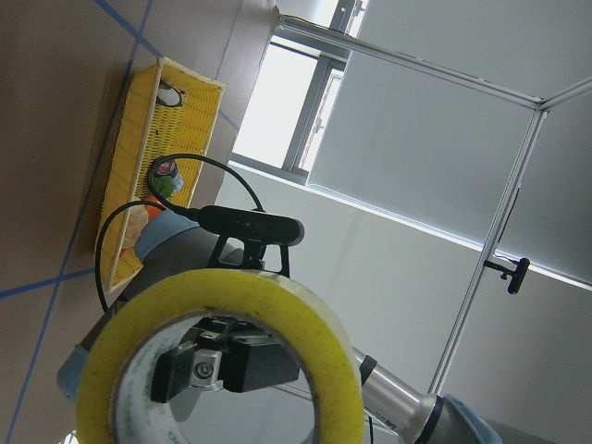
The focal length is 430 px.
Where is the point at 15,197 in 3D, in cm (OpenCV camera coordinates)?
(-33.9, -3.2, 51.8)

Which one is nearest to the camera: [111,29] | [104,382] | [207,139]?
[104,382]

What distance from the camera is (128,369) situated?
0.21 m

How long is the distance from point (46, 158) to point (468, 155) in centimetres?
152.6

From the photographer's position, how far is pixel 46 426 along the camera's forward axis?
81.4 cm

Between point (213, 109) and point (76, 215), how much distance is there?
0.37 m

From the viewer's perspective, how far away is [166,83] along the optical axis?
29.37 inches

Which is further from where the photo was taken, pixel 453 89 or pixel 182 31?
pixel 453 89

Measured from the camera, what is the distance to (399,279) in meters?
1.67

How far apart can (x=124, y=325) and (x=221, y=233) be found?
140 mm

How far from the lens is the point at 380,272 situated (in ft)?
5.49

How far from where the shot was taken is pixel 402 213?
173.3 cm

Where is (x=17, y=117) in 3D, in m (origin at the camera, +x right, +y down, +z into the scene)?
(-0.309, -0.117, 0.474)

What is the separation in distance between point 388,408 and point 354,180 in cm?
128.9

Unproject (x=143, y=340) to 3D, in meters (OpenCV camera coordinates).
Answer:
(-0.074, 0.057, 0.208)

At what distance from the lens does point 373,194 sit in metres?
1.74

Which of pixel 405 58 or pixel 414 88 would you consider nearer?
pixel 405 58

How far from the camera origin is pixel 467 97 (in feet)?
5.48

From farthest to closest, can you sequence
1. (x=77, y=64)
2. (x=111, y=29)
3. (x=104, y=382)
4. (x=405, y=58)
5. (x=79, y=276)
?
1. (x=405, y=58)
2. (x=79, y=276)
3. (x=111, y=29)
4. (x=77, y=64)
5. (x=104, y=382)

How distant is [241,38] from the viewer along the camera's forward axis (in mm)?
1112

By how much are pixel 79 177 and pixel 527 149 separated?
1.34 meters

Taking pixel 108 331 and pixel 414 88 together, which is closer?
pixel 108 331

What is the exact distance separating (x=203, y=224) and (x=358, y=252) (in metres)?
1.38
